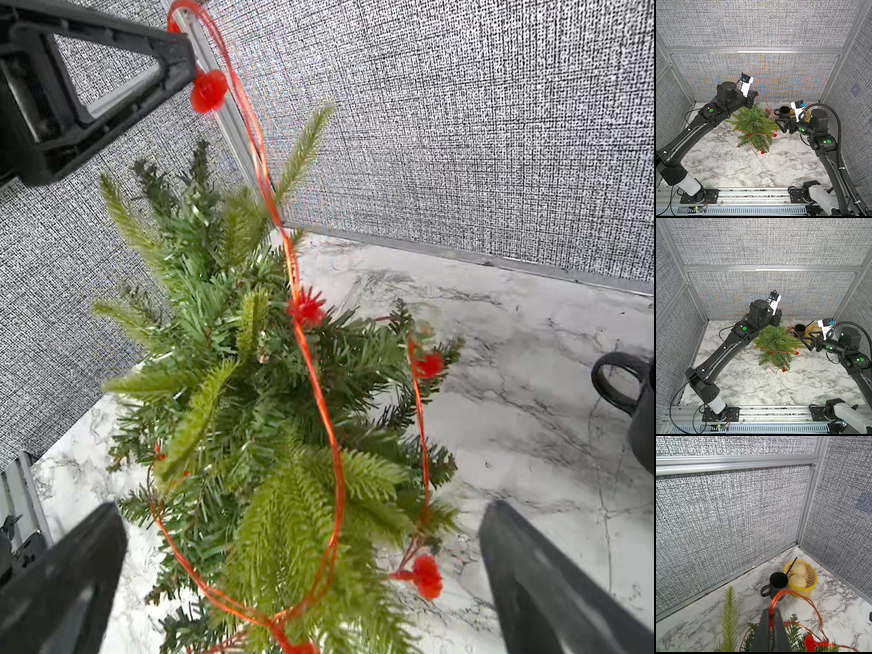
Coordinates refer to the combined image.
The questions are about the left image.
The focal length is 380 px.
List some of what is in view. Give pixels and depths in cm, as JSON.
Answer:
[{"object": "tree", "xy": [255, 405], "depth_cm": 21.0}]

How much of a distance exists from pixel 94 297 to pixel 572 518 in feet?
2.729

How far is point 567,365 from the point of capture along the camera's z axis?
48.1 cm

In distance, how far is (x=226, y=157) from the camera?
875 millimetres

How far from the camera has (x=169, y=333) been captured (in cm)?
23.7

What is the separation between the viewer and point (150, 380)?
0.189 m

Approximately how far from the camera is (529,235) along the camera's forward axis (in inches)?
22.37

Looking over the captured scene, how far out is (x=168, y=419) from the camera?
20.7 centimetres

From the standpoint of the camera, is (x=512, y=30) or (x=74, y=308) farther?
(x=74, y=308)

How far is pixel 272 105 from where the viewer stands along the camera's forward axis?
0.743m

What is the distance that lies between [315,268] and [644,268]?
530mm

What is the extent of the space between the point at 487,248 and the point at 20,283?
0.822 m

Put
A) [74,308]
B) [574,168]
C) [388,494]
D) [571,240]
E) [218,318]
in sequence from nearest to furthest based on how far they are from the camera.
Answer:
[388,494] → [218,318] → [574,168] → [571,240] → [74,308]

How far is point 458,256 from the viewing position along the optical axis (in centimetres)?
67.0

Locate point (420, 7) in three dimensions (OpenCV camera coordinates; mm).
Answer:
(115, -369, 463)

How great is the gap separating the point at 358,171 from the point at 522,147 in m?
0.293

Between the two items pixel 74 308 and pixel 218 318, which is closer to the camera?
pixel 218 318

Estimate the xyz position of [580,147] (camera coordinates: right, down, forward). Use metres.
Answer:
(0.293, -0.195, 0.454)
